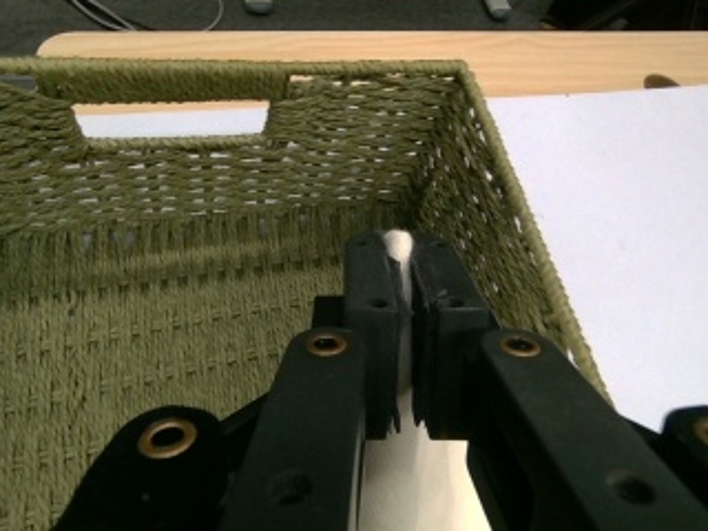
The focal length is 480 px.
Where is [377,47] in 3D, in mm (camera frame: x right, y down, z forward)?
(20, -189, 414)

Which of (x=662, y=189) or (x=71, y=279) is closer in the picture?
(x=71, y=279)

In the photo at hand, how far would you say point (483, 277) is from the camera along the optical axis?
0.220 metres

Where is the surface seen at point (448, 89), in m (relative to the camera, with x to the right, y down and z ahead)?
(0.044, -0.083, 0.225)

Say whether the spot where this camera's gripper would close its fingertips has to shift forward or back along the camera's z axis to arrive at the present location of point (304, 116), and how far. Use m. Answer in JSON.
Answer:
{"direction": "forward", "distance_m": 0.110}

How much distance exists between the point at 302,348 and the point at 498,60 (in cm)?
44.2

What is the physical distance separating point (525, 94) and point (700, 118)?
0.164 m

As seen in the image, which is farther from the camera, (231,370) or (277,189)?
(277,189)

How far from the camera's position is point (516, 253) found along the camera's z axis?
190 millimetres

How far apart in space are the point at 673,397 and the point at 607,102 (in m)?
0.253

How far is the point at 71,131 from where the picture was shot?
0.199 metres

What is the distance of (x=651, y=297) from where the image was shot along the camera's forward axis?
0.332 metres

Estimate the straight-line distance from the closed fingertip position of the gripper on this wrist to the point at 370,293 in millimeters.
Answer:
27

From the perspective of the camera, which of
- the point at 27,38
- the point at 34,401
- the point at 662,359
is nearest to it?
the point at 34,401

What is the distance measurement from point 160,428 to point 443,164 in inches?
8.12

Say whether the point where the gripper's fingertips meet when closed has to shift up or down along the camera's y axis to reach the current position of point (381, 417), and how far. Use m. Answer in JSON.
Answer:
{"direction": "down", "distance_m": 0.019}

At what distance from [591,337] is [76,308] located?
0.998 feet

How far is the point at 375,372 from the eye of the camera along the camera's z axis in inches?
3.28

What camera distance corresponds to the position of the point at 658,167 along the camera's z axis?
39.2 centimetres

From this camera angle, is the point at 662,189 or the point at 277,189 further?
the point at 662,189

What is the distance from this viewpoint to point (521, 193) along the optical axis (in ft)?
0.616

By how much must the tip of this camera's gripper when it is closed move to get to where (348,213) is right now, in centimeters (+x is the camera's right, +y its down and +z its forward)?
(-1.5, -4.0, 18.7)

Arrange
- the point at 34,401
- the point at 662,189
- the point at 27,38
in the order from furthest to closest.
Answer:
the point at 27,38, the point at 662,189, the point at 34,401

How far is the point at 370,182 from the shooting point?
0.284 m

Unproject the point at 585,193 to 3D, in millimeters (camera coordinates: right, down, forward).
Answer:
(176, -55, 362)

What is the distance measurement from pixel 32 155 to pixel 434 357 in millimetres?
206

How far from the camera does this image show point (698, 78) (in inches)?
19.57
